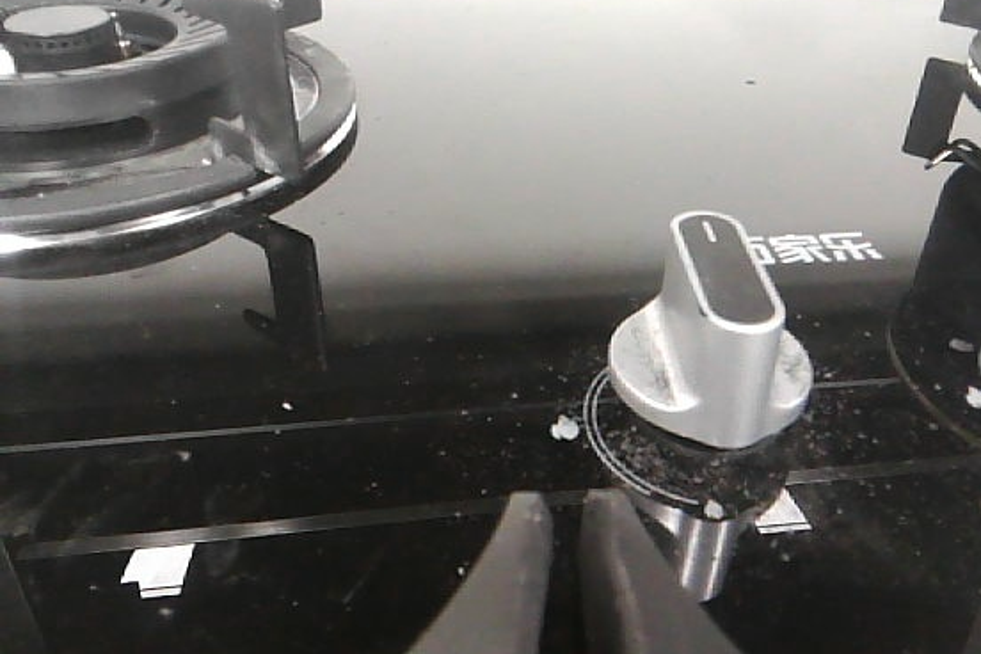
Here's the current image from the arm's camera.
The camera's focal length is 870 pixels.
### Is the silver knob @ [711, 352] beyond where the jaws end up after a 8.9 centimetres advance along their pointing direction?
Nope

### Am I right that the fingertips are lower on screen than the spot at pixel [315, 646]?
Nope

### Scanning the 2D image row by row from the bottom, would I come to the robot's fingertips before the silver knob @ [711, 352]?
Yep

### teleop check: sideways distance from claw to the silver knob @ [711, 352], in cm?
Right: 3 centimetres

